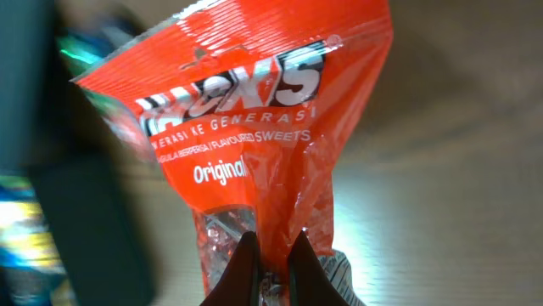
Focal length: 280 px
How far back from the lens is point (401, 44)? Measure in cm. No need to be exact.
17 cm
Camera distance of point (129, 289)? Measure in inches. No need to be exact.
11 in
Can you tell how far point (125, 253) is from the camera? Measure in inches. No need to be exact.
11 in
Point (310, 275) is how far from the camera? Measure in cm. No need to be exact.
6 cm
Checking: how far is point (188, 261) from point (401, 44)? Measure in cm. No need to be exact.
27 cm
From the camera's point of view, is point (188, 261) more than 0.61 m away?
no
